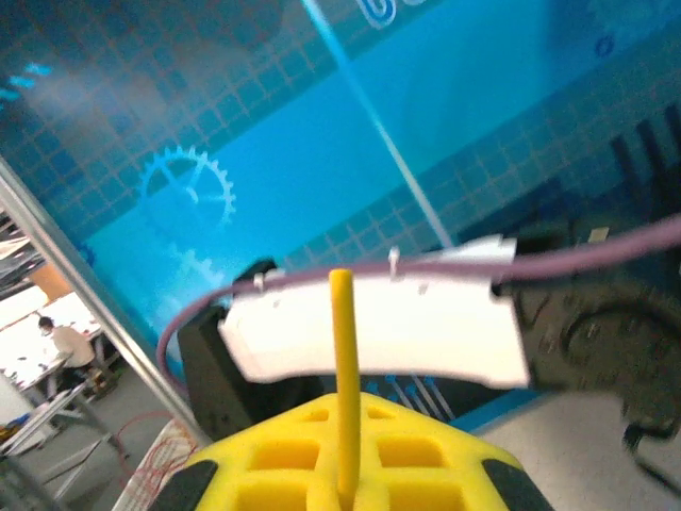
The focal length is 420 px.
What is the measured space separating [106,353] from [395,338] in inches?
225.78

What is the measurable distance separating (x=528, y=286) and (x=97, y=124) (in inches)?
26.15

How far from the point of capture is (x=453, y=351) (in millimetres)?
195

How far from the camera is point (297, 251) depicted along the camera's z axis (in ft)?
2.185

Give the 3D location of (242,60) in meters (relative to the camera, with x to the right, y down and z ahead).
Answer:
(-0.143, -0.285, 0.591)

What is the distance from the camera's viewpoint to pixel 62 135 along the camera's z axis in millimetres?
624

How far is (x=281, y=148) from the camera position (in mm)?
623

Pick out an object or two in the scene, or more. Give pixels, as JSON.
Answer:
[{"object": "yellow cable", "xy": [341, 362]}]

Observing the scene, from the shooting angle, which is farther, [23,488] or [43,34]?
[23,488]

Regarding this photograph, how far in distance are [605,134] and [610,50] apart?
116 mm

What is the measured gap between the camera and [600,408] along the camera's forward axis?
59.1 cm

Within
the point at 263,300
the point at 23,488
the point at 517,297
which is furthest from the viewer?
the point at 23,488

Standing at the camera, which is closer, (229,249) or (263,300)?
(263,300)

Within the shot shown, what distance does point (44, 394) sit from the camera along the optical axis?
4.553m

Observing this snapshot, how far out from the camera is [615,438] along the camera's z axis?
0.539 meters

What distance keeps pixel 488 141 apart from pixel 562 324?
51.5cm

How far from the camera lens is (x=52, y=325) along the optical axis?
4.942m

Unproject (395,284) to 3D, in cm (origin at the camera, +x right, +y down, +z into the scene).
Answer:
(2.7, 1.3, 21.4)
